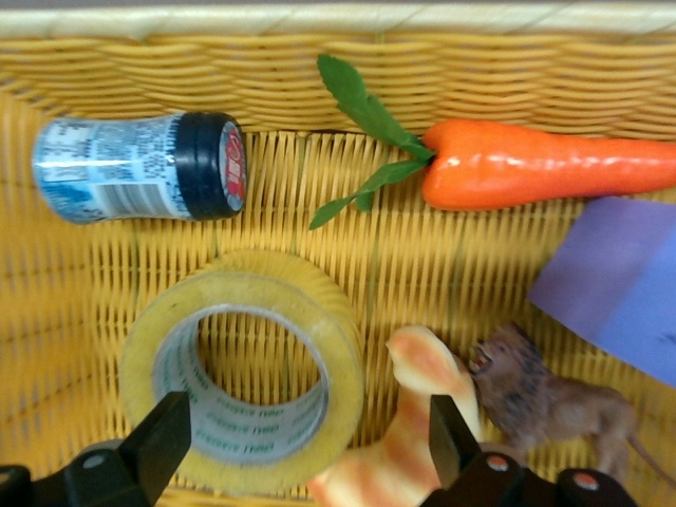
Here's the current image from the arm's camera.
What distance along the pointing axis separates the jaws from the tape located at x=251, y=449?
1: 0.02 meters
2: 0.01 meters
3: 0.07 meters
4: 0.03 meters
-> 4
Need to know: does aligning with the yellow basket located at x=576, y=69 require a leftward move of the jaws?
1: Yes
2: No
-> 2
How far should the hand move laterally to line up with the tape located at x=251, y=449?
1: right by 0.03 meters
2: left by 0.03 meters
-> 2
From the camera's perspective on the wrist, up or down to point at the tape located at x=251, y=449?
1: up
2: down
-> 2
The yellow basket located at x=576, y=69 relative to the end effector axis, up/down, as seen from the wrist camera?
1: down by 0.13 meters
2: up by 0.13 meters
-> 2
